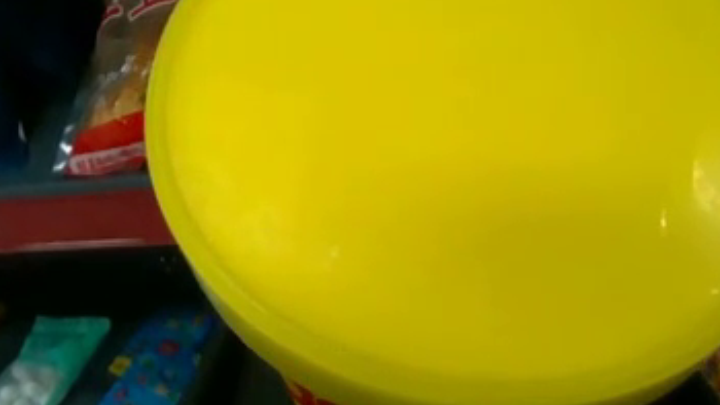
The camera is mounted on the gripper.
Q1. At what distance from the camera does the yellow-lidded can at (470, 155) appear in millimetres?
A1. ~61 millimeters

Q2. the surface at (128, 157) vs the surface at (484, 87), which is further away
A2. the surface at (128, 157)

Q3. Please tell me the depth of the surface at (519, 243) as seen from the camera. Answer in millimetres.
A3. ~57 millimeters

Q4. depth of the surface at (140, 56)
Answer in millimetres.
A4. ~498 millimeters

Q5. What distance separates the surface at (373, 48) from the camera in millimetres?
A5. ~66 millimeters

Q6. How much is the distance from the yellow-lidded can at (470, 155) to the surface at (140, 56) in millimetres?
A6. ~479 millimeters

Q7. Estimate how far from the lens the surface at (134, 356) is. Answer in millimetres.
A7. ~928 millimeters

